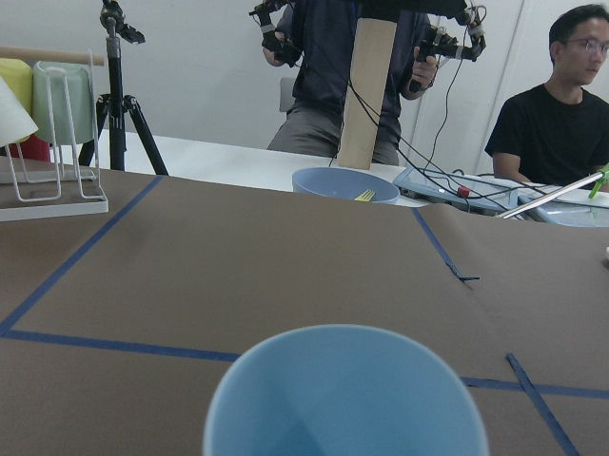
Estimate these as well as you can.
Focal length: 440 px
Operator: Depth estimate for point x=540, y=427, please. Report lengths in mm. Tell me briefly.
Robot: The camera is 306 millimetres from point x=540, y=427.
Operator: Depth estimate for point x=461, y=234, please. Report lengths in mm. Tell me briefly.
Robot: The camera is 624 millimetres from point x=461, y=234.
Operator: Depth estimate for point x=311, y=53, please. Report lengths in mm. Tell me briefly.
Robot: The camera is 1579 millimetres from point x=311, y=53.
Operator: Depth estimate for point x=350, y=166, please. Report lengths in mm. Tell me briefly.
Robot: The camera is 1285 millimetres from point x=350, y=166.
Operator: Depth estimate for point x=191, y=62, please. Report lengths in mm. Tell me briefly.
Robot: The camera is 2360 millimetres from point x=191, y=62.
